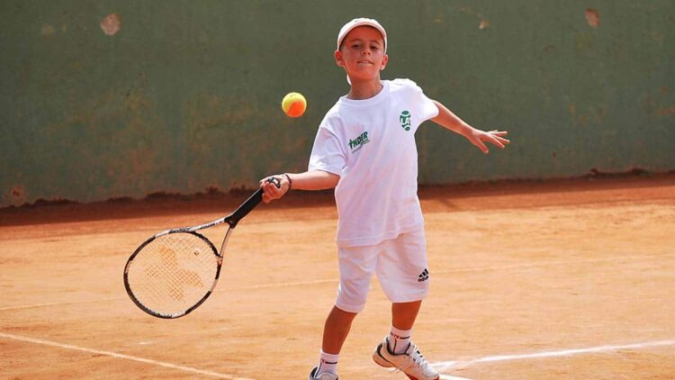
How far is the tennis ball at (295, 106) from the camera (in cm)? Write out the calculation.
Endpoints: (281, 104), (307, 104)
Physical size ≈ 13.0 cm
Apparent size = 307 - 281 = 26 px
Focal length ≈ 2240 px
Distance from the camera = focal length × physical size / apparent size = 2240 × 13.0 / 26 = 1120.0 cm
